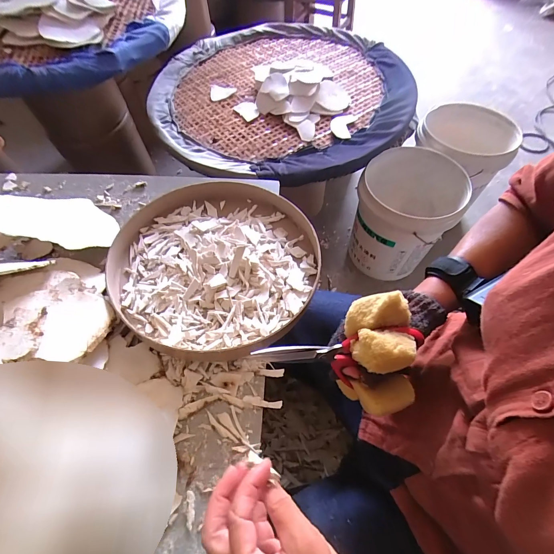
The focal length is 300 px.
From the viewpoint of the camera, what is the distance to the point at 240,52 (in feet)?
3.55

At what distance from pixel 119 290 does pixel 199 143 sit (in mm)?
629

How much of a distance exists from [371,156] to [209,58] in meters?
0.74

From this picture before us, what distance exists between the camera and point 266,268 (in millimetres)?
450

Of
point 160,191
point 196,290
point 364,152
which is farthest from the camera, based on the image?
point 364,152

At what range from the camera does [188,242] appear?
1.584 ft

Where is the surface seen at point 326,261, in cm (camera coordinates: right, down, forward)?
(18.0, -5.4, 107.9)

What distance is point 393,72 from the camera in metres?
0.96

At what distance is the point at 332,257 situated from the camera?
3.587 feet

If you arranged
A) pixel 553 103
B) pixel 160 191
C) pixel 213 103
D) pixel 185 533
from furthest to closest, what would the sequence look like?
pixel 553 103
pixel 213 103
pixel 160 191
pixel 185 533

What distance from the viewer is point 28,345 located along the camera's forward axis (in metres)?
0.33

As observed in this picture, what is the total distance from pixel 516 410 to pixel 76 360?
41.0 centimetres

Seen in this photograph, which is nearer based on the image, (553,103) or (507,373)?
(507,373)

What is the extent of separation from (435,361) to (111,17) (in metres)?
1.20

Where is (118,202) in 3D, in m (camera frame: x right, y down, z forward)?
(-0.294, -0.138, 0.555)

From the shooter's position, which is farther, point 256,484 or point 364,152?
point 364,152

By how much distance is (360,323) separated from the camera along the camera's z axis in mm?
304

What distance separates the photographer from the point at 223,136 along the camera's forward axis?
0.91 meters

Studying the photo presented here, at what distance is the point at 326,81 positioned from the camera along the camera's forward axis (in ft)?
3.02

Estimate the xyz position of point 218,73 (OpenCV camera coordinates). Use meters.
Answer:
(-0.205, -0.711, 1.048)

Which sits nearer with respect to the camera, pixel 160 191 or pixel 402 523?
pixel 402 523

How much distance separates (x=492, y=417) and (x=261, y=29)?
129.8 cm

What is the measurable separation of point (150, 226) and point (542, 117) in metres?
1.77
